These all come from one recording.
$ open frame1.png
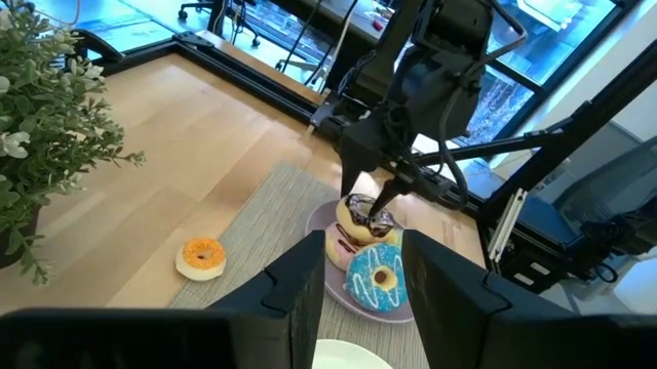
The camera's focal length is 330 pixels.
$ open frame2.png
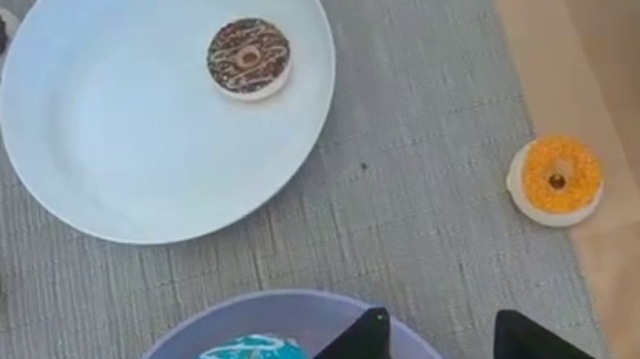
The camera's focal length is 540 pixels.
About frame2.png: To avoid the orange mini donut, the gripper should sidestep left.
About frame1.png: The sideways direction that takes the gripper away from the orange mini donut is right.
